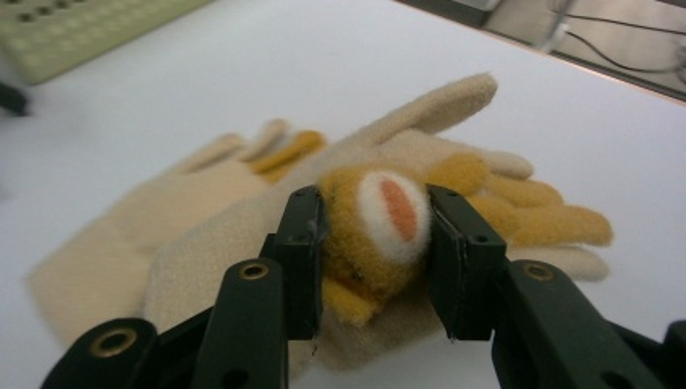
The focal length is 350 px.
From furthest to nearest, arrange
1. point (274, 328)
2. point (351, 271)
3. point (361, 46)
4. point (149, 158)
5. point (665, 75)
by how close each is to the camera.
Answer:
point (665, 75) > point (361, 46) > point (149, 158) > point (351, 271) > point (274, 328)

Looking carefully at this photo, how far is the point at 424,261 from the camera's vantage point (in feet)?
0.30

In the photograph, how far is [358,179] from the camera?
9.5cm

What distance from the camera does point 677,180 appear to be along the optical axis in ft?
0.92

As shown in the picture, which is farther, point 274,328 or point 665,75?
point 665,75

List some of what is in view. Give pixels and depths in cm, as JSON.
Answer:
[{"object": "held glove", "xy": [381, 211], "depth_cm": 8.9}, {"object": "flat glove", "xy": [114, 243], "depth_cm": 21.9}]

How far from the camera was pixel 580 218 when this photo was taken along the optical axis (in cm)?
15.8

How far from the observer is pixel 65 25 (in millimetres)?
321

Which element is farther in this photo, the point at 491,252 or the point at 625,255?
the point at 625,255

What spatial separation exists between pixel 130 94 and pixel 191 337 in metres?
0.32

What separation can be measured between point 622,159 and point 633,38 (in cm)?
132.4

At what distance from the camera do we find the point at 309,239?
7.6cm

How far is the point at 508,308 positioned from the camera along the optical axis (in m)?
0.07

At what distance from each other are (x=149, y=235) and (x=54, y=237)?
0.07m

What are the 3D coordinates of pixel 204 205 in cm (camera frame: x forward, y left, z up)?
(23.2, 9.1, -0.7)

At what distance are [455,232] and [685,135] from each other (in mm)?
369

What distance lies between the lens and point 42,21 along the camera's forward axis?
308 mm

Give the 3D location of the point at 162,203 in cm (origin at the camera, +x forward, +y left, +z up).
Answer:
(23.2, 11.9, -0.6)
